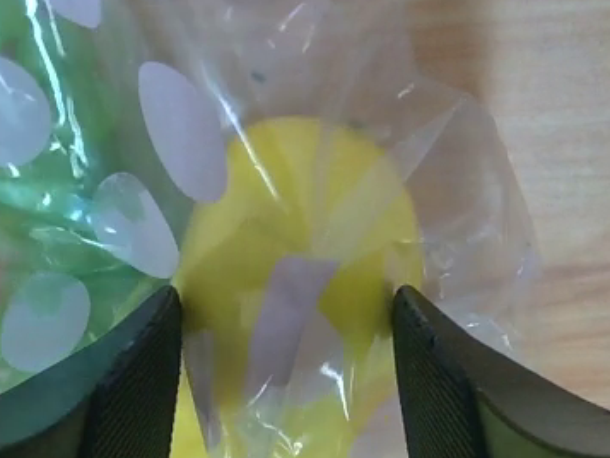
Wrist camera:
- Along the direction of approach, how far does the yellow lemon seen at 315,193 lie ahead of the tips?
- I'd say 0.6 in.
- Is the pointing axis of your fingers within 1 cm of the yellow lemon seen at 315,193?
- no
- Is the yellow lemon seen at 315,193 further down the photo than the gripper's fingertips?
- No.
